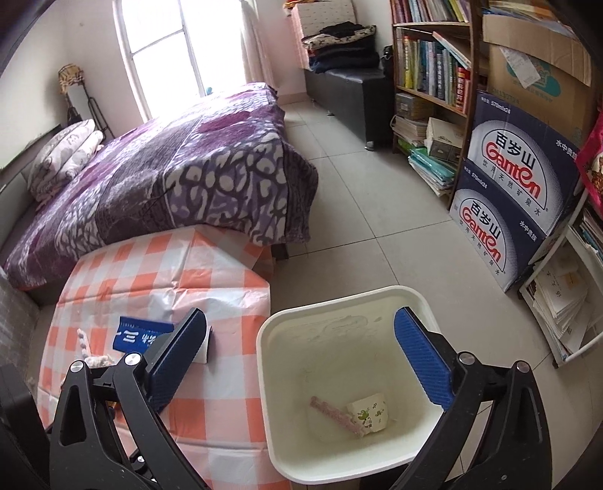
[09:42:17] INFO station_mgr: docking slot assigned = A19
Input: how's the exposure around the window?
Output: blown out, very bright
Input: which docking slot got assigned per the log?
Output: slot A19
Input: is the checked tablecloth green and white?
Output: No, the checks are orange and white.
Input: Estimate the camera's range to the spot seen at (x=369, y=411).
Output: roughly 13.4 inches
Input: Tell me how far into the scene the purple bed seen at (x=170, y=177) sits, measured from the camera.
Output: roughly 17.5 inches
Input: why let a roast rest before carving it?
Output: Resting lets the juices settle so less runs out when you slice it.
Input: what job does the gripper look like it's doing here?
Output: moving small items between table and tub
